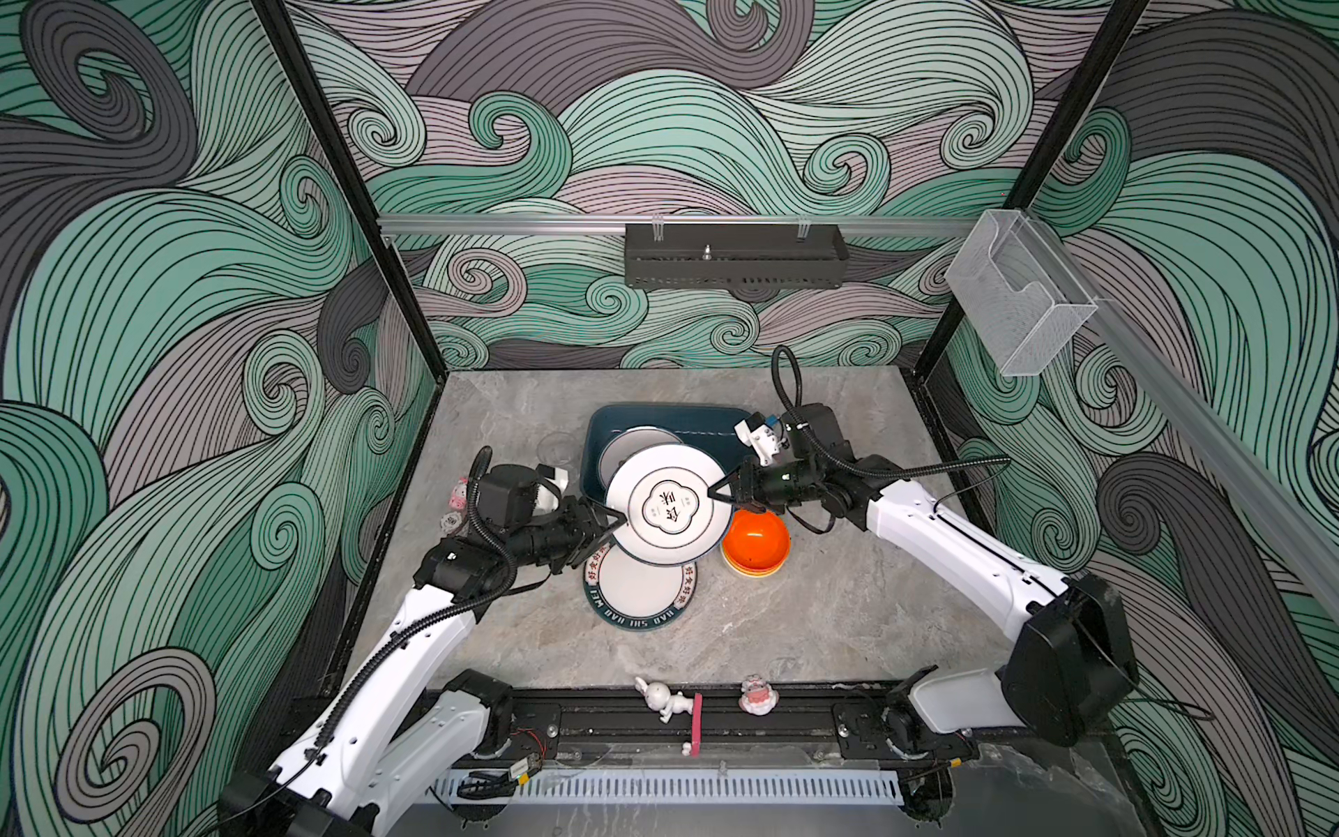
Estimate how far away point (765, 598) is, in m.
0.89
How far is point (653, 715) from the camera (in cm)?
76.2
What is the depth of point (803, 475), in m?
0.68
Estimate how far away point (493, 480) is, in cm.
57.5
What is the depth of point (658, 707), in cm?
74.5
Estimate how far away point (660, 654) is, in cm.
82.6
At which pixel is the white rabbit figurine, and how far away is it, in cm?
(658, 696), 75.2 cm
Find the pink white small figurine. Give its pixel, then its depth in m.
(758, 697), 0.747 m
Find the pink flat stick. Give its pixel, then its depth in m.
(697, 699), 0.742 m
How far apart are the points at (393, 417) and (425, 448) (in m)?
0.09
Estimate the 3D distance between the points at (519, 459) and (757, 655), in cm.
60.2
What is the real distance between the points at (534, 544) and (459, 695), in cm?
21.6
